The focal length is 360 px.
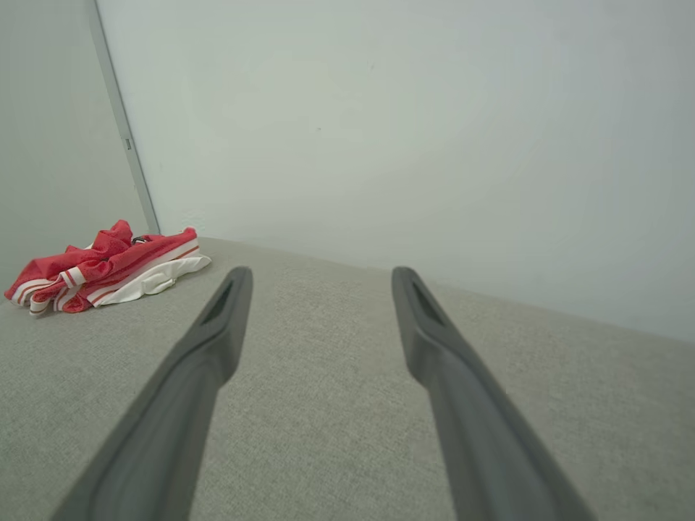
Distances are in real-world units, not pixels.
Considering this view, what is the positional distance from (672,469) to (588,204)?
360 millimetres

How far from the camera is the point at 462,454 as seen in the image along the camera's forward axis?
0.218ft

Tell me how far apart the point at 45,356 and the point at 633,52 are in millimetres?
711

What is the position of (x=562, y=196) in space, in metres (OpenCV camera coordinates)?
(0.290, -0.087, 0.494)

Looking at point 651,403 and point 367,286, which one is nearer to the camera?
point 651,403

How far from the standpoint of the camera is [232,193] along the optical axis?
2.675ft

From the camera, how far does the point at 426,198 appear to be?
0.59 meters

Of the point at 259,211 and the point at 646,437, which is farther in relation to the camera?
the point at 259,211

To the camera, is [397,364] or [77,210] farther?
[77,210]

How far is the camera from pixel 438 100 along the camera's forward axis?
522 mm

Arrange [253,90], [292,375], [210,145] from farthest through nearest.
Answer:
[210,145], [253,90], [292,375]

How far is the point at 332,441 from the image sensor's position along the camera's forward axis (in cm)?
23.2

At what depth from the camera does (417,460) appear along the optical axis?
8.63 inches

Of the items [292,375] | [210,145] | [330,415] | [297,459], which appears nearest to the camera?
[297,459]

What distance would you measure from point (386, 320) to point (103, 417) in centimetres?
25.6

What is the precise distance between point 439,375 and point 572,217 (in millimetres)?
515

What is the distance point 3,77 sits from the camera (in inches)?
25.38

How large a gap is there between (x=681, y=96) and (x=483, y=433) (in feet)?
1.73

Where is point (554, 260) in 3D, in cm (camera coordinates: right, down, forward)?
(29.8, -0.1, 53.2)

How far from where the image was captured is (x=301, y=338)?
0.33 meters

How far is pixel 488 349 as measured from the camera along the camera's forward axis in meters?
0.31

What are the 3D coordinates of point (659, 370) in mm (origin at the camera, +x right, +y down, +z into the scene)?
(248, 87, 290)

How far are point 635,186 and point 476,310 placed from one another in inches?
10.77
